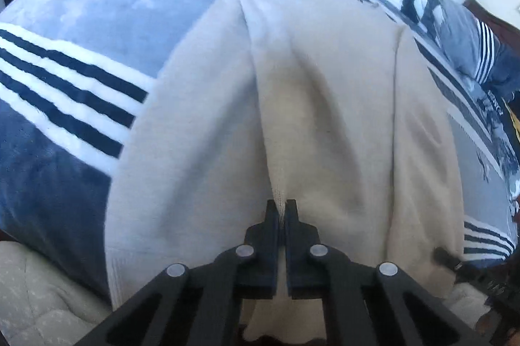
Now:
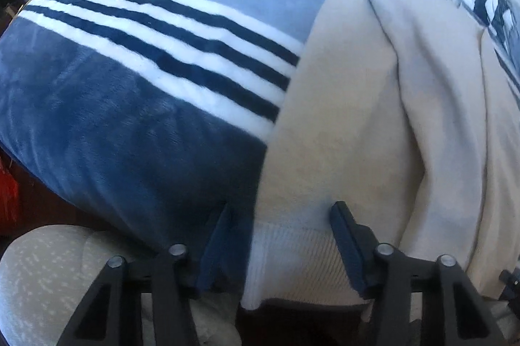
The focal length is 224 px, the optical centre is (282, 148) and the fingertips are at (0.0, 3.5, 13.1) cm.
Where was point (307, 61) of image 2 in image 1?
[152, 96]
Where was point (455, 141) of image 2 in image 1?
[329, 152]
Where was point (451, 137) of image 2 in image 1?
[323, 148]
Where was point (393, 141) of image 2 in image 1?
[239, 162]
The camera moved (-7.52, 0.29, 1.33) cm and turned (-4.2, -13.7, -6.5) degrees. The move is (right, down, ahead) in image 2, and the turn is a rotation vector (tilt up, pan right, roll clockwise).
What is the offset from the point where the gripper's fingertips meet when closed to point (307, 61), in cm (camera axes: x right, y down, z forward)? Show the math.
In image 1: (152, 96)
Lens distortion: too large to triangulate
Depth ~ 14.3 cm
Right of the camera ~ 1.7 cm
Down from the camera ~ -5.9 cm
From the fingertips = (right, down, depth) - fingertips = (1.7, -5.9, 14.3) - (0.0, 3.5, 13.1) = (1.7, -9.4, 1.2) cm
Would the fingertips close on that exact spot? no
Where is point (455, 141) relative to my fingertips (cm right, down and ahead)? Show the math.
In image 1: (329, 152)
Lens distortion: too large to triangulate
Depth ~ 14.6 cm
Right of the camera ~ 14.5 cm
Down from the camera ~ -0.6 cm
From the fingertips = (right, down, depth) - fingertips = (14.5, -0.6, 14.6) - (0.0, 3.5, 13.1) = (14.5, -4.1, 1.5) cm
Would the fingertips close on that exact spot? no
